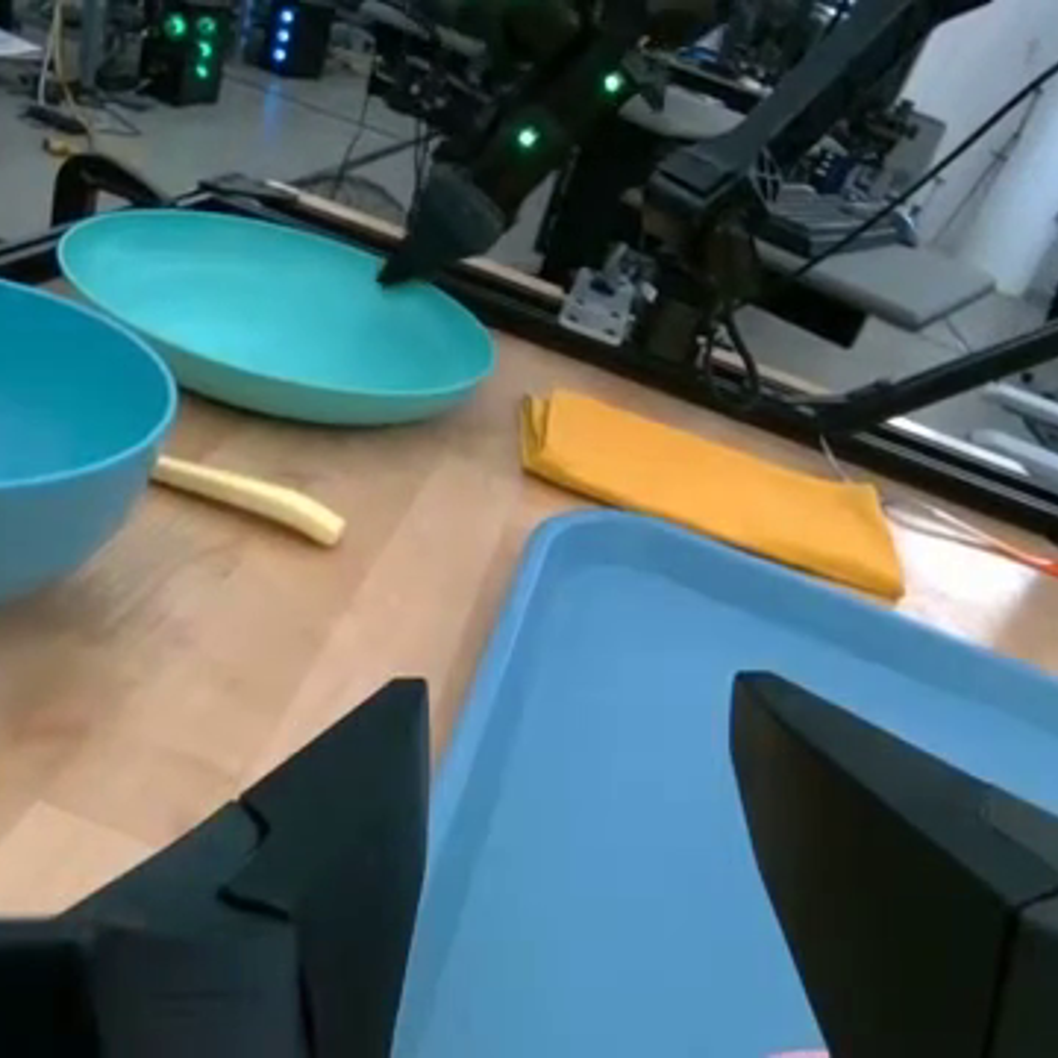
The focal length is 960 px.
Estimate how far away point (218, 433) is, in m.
0.459
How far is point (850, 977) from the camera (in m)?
0.079
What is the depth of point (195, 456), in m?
0.434
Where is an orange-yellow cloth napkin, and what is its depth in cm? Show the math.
Pixel: (636, 465)
Opposite edges: (524, 421), (894, 548)
Span in pixels = √((894 - 524)² + (548 - 421)²) = 391 px
Actual span ≈ 23.5 cm
Depth = focal length · actual span / span in pixels = 960 · 23.5 / 391 = 57.7 cm
